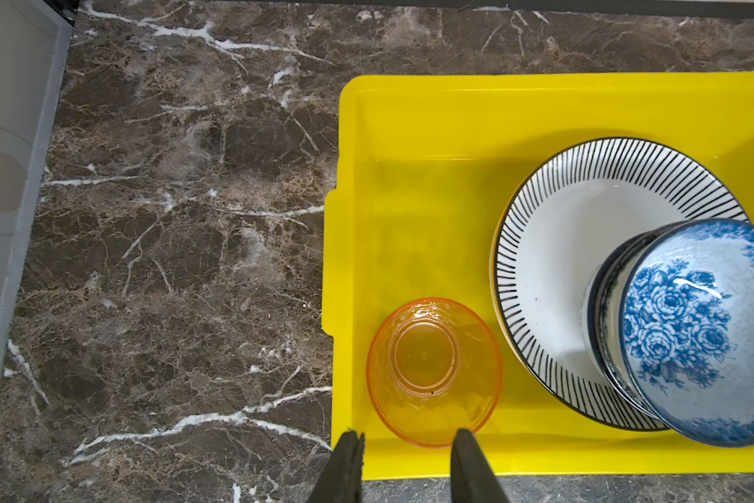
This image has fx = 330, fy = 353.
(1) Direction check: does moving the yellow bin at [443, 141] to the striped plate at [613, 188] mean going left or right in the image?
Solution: right
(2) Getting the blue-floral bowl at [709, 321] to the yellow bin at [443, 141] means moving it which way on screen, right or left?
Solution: left
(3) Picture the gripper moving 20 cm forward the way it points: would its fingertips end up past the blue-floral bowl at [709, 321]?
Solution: yep
